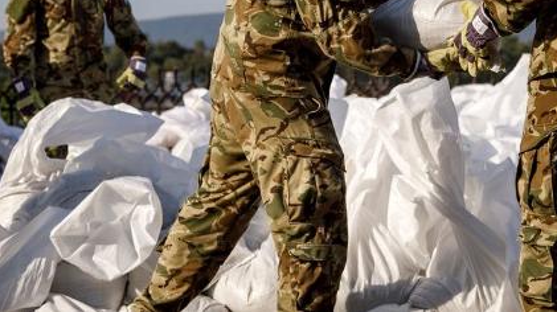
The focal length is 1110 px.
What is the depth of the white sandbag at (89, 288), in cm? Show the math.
Endpoints: (53, 278), (124, 296)
True size ≈ 34.3 cm
Size in pixels = √((124 - 53)² + (296 - 278)²) = 73 px
Depth = focal length · true size / size in pixels = 1110 · 34.3 / 73 = 521.5 cm
